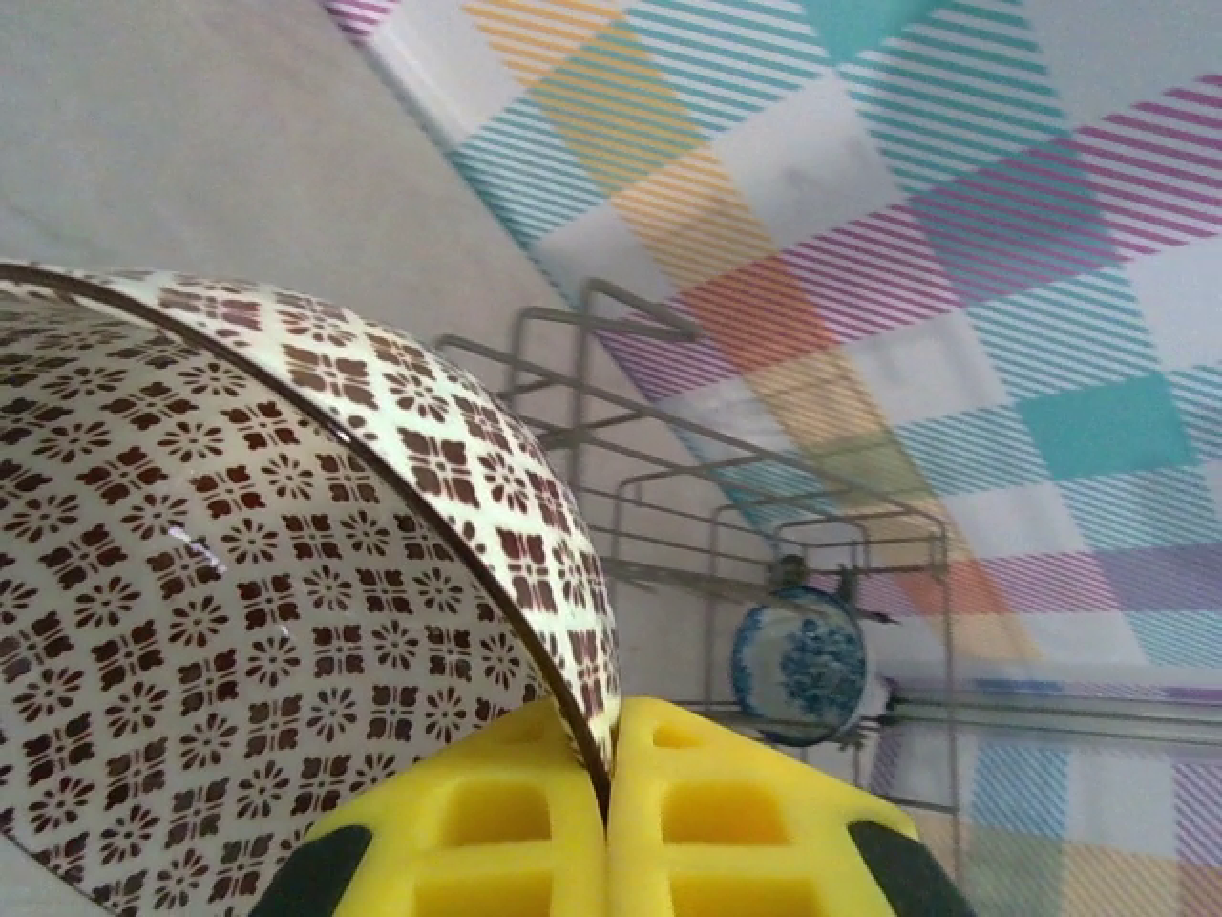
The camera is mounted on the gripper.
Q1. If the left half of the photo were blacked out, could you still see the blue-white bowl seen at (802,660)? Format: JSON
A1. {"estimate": "yes"}

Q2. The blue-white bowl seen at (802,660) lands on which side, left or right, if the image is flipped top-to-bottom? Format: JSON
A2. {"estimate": "right"}

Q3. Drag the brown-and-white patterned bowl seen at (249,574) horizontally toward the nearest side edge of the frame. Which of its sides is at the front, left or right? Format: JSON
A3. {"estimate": "left"}

